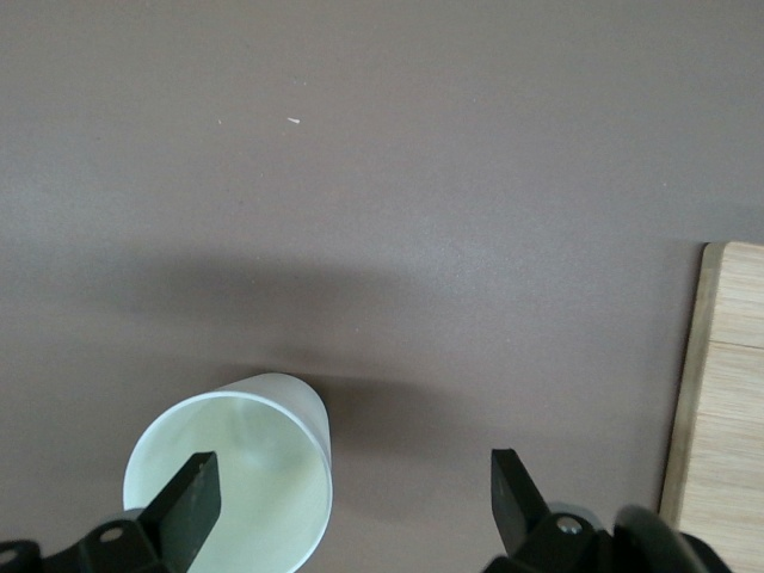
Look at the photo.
How far do the arm's fingertips sit from the white cup?
[A] 260 mm
[B] 61 mm
[C] 160 mm
[D] 99 mm
=> D
